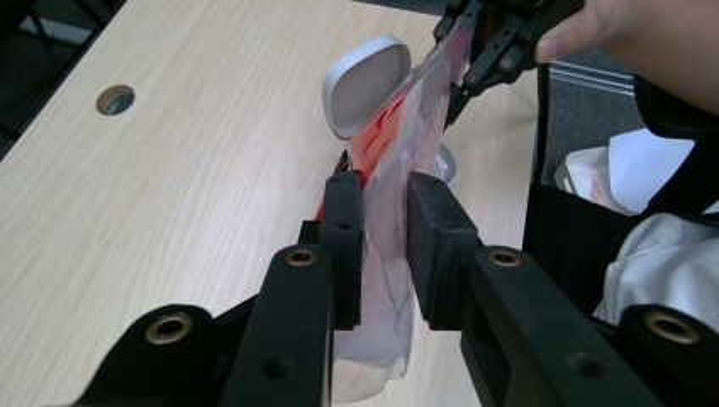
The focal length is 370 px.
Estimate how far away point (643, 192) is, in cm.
93.0
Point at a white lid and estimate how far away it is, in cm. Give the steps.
Position in the image: (363, 78)
Opposite edges: (326, 117), (400, 43)
Size in pixels = sqrt((400 - 326)^2 + (117 - 43)^2) = 105 px
Real size: about 7.4 cm
Distance from the camera = focal length * real size / size in pixels = 370 * 7.4 / 105 = 26.1 cm
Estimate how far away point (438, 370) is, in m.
0.33
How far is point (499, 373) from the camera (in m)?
0.07
